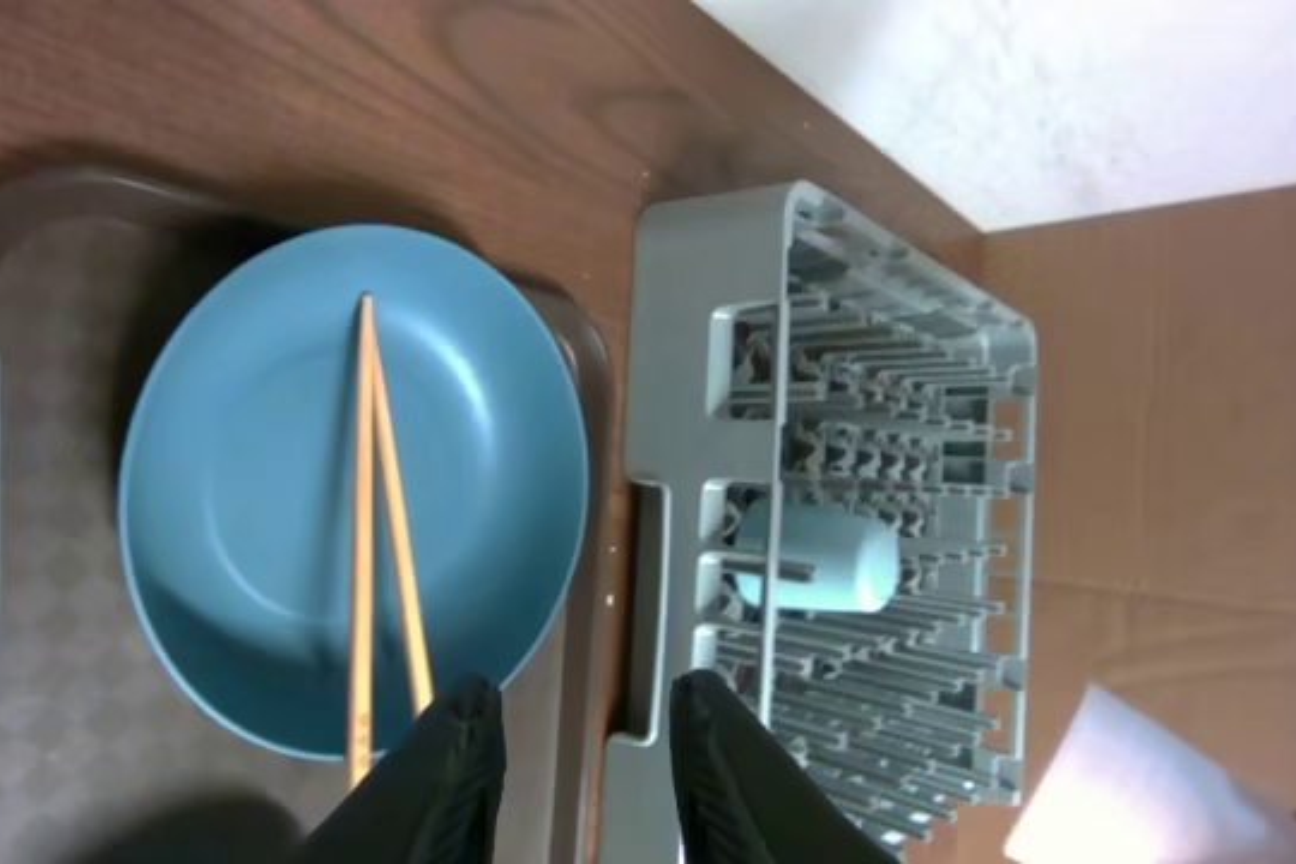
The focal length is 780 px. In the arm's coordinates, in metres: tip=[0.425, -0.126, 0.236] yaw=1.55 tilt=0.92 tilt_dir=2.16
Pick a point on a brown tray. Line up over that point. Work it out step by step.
Brown tray: pixel (90, 250)
Going straight down, the gripper lands at: (50, 537)
Gap right in the picture ≈ 0.009 m
Gap up in the picture ≈ 0.097 m
Picture right, in the arm's axes = (cos(yaw), sin(yaw)) = (cos(1.55), sin(1.55)) = (0.021, 1.000)
Picture up, in the arm's axes = (-sin(yaw), cos(yaw)) = (-1.000, 0.021)
Move = gap right * picture right + gap up * picture up = 0.009 * (0.021, 1.000) + 0.097 * (-1.000, 0.021) = (-0.097, 0.011) m
New position = tip + move = (0.425, -0.126) + (-0.097, 0.011) = (0.328, -0.115) m
Length of the move = sqrt((-0.097)^2 + 0.011^2) = 0.098 m
Lined up to begin with (within 0.02 m)? 0.098 >= 0.02, so no
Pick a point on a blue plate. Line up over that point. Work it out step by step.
Blue plate: pixel (241, 442)
Going straight down, the gripper lands at: (50, 537)
Gap right in the picture ≈ 0.061 m
Gap up in the picture ≈ 0.032 m
Picture right, in the arm's axes = (cos(yaw), sin(yaw)) = (cos(1.55), sin(1.55)) = (0.021, 1.000)
Picture up, in the arm's axes = (-sin(yaw), cos(yaw)) = (-1.000, 0.021)
Move = gap right * picture right + gap up * picture up = 0.061 * (0.021, 1.000) + 0.032 * (-1.000, 0.021) = (-0.031, 0.062) m
New position = tip + move = (0.425, -0.126) + (-0.031, 0.062) = (0.394, -0.064) m
Length of the move = sqrt((-0.031)^2 + 0.062^2) = 0.069 m
Lined up to begin with (within 0.02 m)? 0.069 >= 0.02, so no
